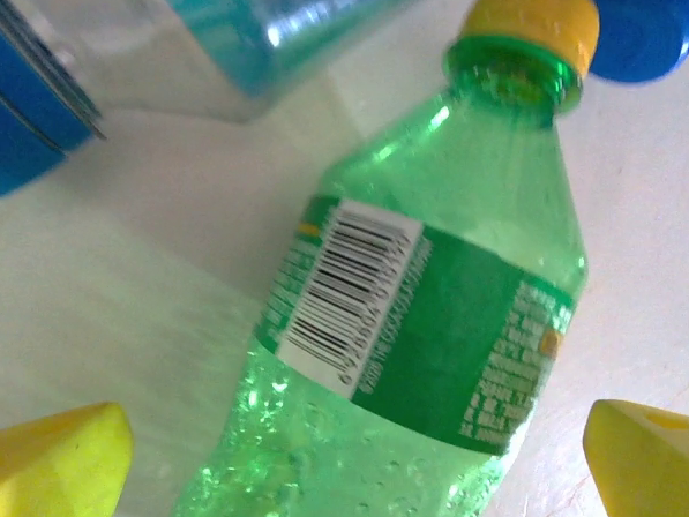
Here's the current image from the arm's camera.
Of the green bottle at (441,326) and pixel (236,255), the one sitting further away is pixel (236,255).
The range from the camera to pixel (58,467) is 7 centimetres.
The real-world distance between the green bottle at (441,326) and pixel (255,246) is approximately 6 centimetres.
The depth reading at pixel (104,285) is 11 centimetres.
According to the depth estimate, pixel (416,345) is 8 centimetres from the camera.
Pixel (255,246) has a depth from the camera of 12 centimetres.
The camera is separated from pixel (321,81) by 12 centimetres.
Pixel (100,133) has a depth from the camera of 11 centimetres.
